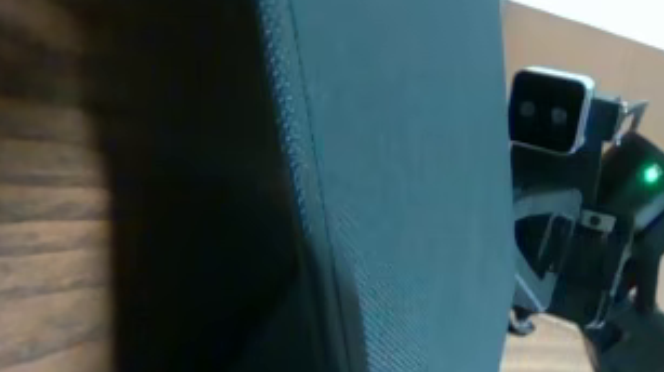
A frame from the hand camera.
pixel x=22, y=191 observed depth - 3.8 inches
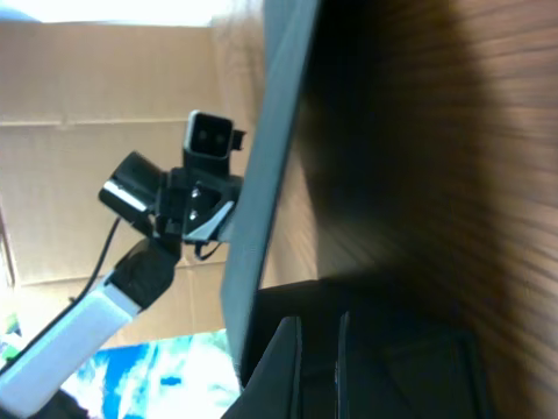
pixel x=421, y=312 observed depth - 6.3 inches
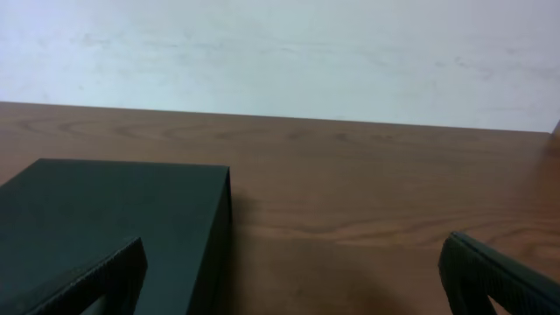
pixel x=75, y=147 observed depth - 18.6 inches
